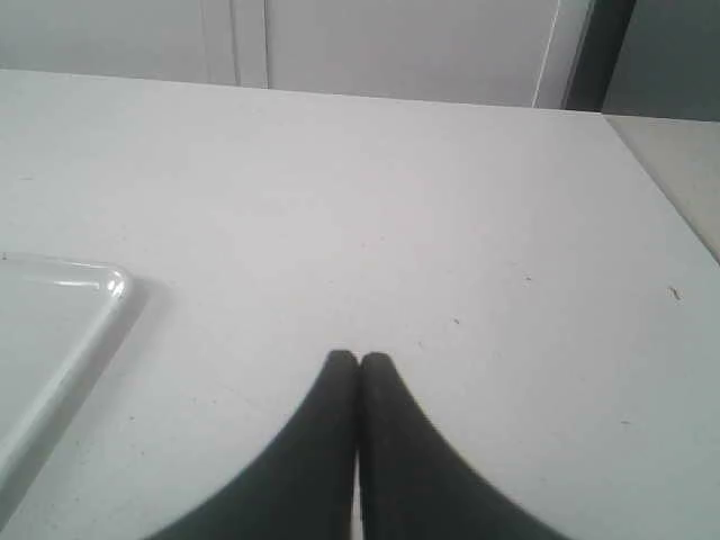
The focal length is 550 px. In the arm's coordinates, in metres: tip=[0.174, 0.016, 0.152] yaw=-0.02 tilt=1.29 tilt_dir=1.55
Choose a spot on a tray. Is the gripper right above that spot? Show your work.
Tray: pixel (68, 309)
Where the gripper would land: below the image
Gap right in the image ≈ -0.187 m
Gap up in the image ≈ 0.194 m
Image right, in the arm's axes = (cos(yaw), sin(yaw)) = (cos(-0.02), sin(-0.02)) = (1.000, -0.020)
Image up, in the arm's axes = (-sin(yaw), cos(yaw)) = (0.020, 1.000)
Move = gap right × image right + gap up × image up = -0.187 × (1.000, -0.020) + 0.194 × (0.020, 1.000) = (-0.183, 0.198) m
New position = tip + move = (0.174, 0.016) + (-0.183, 0.198) = (-0.009, 0.214) m
Distance to move = √((-0.183)² + 0.198²) = 0.270 m
Lined up (within 0.02 m)? 0.270 ≥ 0.02, so no
